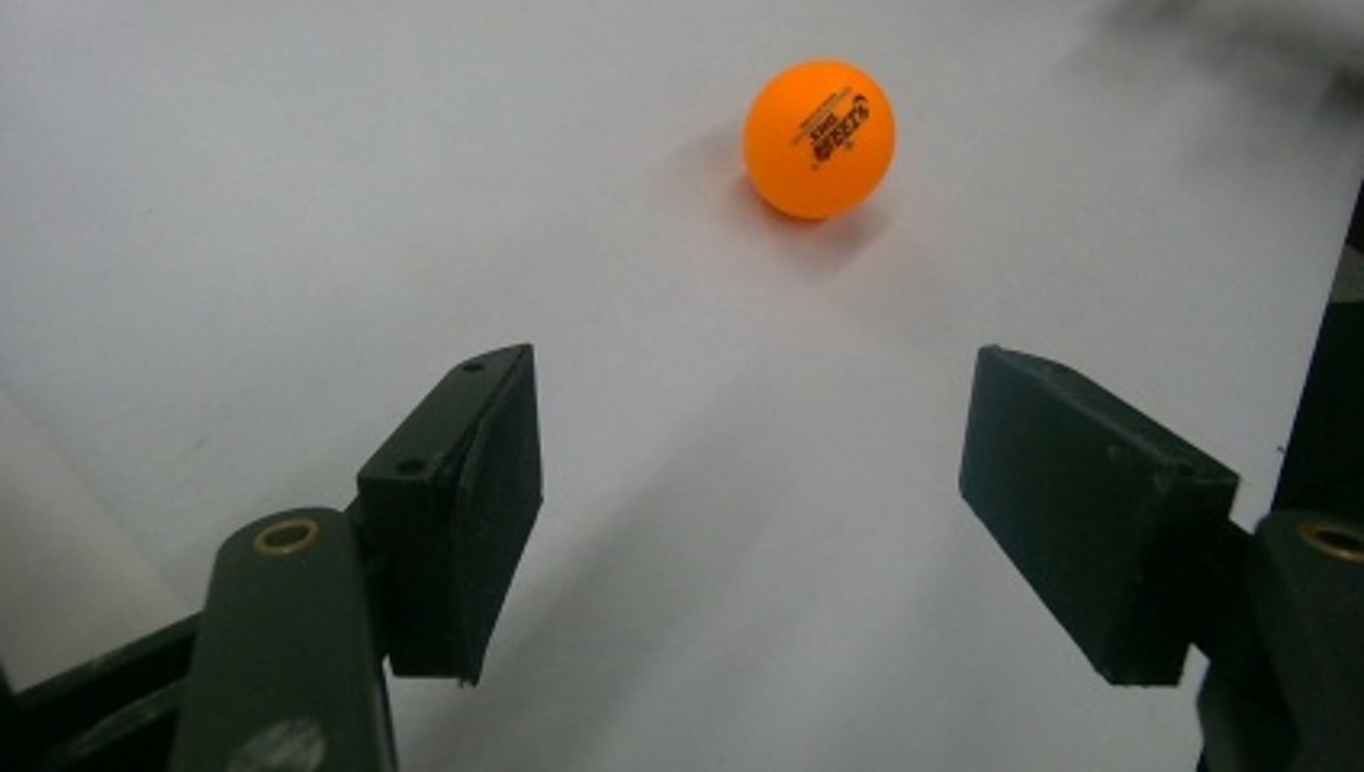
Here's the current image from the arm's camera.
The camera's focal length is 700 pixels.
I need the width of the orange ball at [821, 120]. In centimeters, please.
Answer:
3.7 centimeters
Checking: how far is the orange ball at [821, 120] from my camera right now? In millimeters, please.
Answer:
168 millimeters
